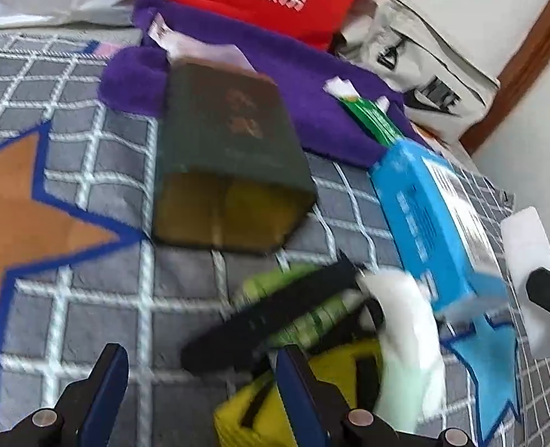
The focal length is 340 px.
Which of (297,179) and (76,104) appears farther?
(76,104)

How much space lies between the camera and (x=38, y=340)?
0.393 feet

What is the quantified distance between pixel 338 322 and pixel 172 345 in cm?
8.1

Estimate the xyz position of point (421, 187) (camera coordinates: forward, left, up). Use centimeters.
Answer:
(26.8, -12.4, 3.2)

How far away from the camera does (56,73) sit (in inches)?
9.25

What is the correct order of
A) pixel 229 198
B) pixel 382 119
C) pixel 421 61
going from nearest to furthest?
pixel 229 198 → pixel 382 119 → pixel 421 61

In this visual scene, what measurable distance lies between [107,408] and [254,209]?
0.119 metres

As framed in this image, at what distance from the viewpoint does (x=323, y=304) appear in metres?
0.170

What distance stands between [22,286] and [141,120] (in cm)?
15.8

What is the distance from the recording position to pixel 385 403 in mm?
136

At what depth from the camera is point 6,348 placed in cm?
10.9

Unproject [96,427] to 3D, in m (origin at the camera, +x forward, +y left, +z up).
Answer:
(0.066, 0.043, -0.051)

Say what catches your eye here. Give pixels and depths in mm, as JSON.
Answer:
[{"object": "yellow pouch", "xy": [263, 440], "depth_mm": 113}]

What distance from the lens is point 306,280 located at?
0.589ft

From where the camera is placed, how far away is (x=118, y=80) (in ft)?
0.721

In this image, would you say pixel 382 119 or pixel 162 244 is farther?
pixel 382 119

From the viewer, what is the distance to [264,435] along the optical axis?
11.4 cm

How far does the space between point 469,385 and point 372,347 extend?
0.171 metres
